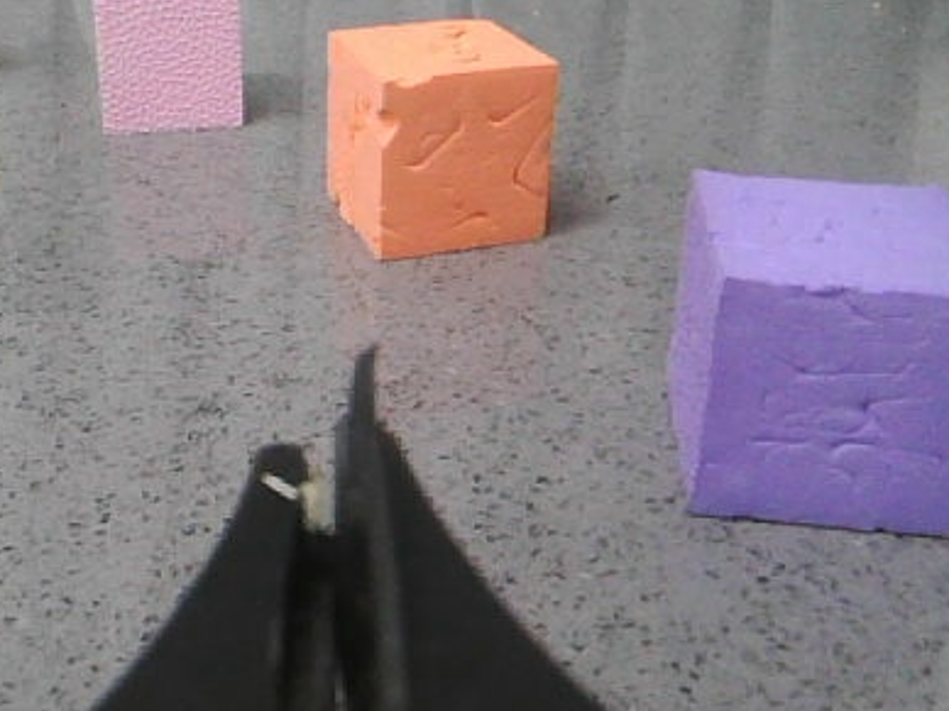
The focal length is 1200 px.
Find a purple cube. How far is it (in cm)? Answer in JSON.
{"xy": [842, 345], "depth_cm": 24.7}
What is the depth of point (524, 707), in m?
0.071
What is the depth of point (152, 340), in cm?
34.7
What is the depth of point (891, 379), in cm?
24.7
